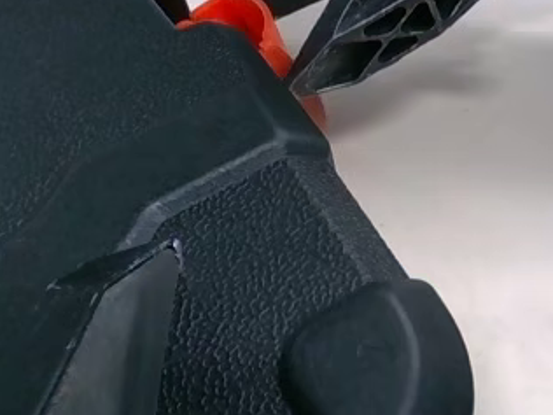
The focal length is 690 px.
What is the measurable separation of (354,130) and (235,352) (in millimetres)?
108

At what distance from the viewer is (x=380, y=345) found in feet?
0.324

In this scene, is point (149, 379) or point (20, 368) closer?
point (20, 368)

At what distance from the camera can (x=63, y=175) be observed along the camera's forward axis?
0.125 meters

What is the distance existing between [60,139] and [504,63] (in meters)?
0.140

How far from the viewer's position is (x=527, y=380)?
0.150m

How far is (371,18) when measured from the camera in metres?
0.158

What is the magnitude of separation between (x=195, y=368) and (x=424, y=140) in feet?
0.377

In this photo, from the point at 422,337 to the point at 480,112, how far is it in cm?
11.6

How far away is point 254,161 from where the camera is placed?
12.3 centimetres

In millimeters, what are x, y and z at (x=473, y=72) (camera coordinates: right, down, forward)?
(61, -42, 210)

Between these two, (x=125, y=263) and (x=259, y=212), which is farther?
(x=259, y=212)

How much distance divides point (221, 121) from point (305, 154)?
0.017 m

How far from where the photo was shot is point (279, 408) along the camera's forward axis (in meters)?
0.097

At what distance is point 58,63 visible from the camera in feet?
0.470

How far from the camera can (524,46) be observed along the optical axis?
8.49 inches

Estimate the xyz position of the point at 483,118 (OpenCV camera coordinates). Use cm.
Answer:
(6.1, -2.6, 19.8)

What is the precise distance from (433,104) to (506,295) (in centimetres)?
6.6

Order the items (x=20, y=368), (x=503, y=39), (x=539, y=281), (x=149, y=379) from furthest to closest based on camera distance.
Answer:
(x=503, y=39), (x=539, y=281), (x=149, y=379), (x=20, y=368)

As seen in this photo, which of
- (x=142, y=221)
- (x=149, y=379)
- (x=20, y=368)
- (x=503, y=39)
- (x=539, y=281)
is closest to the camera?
(x=20, y=368)

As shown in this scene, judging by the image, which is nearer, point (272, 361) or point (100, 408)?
point (100, 408)

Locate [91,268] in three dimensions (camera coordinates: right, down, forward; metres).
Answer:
(-0.022, 0.008, 0.088)

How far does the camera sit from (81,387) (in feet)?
0.227
